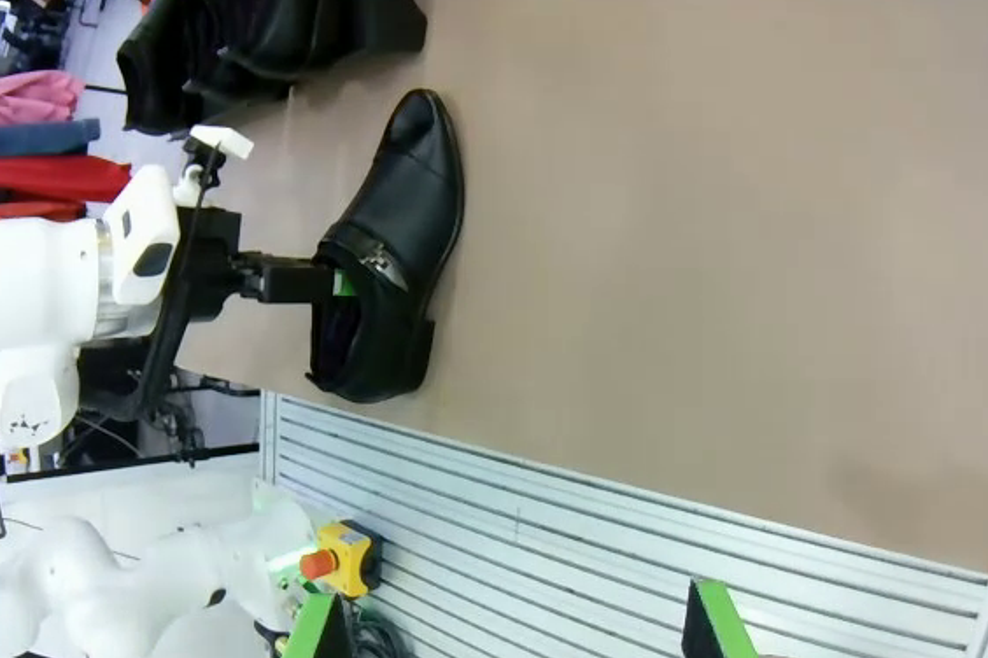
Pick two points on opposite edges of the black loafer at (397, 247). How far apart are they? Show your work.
Real size ≈ 9.8 cm
Edge pixels: (330, 231), (446, 259)
Size in pixels = √((446 − 330)² + (259 − 231)²) = 119 px
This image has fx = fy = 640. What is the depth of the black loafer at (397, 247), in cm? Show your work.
Distance = focal length × real size ÷ size in pixels = 640 × 9.8 ÷ 119 = 52.7 cm
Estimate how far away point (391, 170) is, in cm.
49.4
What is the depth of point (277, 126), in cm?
67.3
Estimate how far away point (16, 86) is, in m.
1.217
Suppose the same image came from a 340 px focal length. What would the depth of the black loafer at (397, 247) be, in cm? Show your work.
Distance = focal length × real size ÷ size in pixels = 340 × 9.8 ÷ 119 = 28.0 cm
